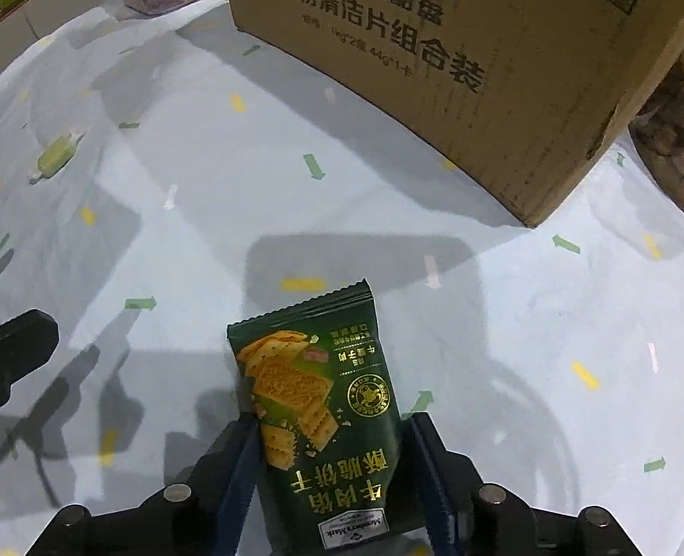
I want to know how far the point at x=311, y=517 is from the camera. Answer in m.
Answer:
Estimated at 0.096 m.
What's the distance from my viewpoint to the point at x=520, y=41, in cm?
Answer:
Estimated at 9.0 cm.
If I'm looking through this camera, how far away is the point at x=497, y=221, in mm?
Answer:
Looks like 153 mm.
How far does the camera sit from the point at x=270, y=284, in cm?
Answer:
It's about 14.0 cm away.
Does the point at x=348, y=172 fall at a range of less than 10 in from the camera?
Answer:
yes
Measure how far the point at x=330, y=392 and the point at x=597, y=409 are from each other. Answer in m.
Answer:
0.109 m or so.
